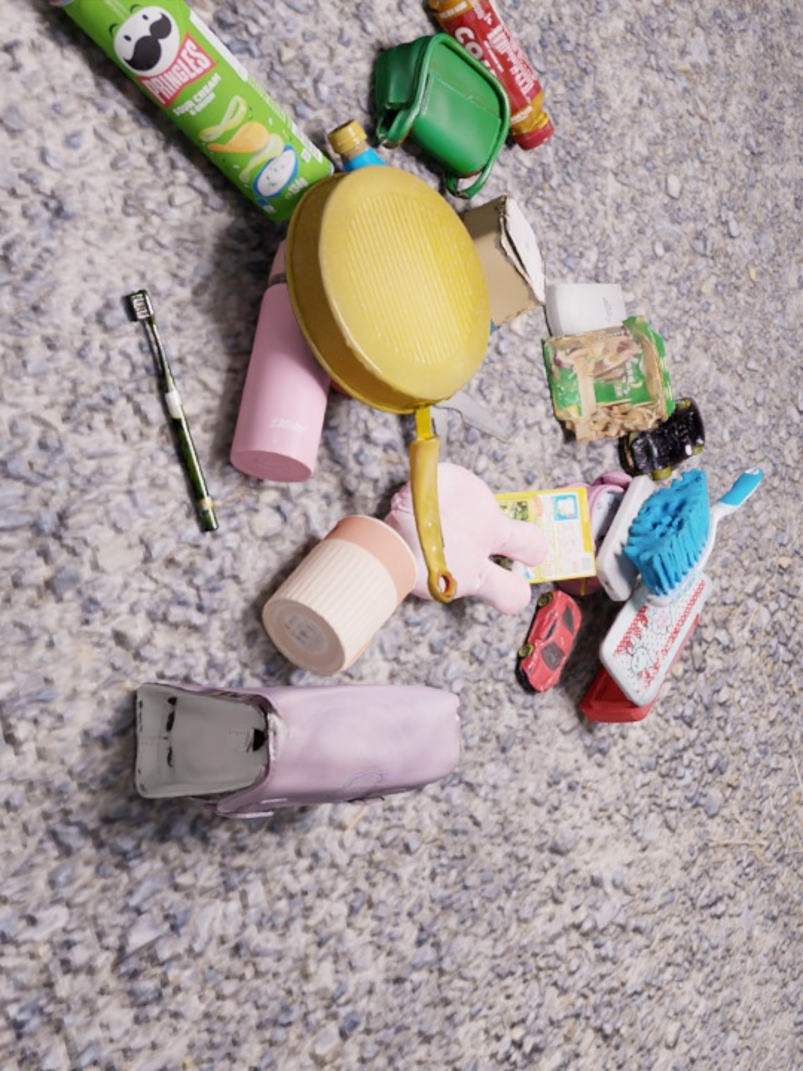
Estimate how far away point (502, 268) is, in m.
1.220
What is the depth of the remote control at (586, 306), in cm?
146.4
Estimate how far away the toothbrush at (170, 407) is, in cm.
101.2
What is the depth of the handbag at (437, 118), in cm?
126.4
